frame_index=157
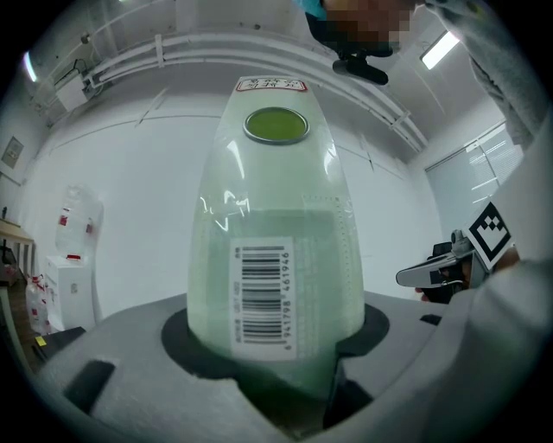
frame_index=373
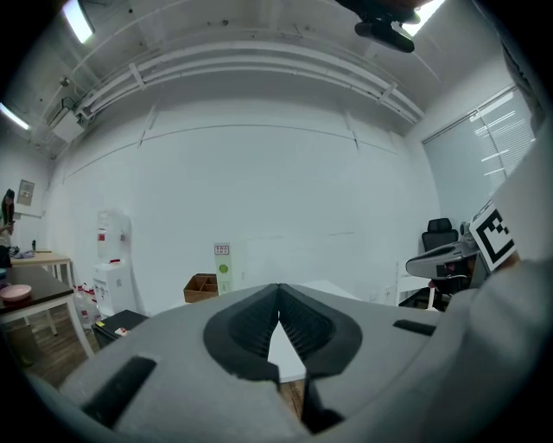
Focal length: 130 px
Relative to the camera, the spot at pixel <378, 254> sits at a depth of 46.2in.
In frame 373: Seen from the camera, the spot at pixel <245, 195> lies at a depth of 40.7in.
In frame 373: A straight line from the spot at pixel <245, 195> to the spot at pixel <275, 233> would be 15.6in long.
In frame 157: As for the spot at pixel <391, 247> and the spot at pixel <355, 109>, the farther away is the spot at pixel <355, 109>.
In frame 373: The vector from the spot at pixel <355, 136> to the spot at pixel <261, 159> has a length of 51.2in.
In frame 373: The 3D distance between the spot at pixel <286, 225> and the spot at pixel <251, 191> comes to 15.8in.
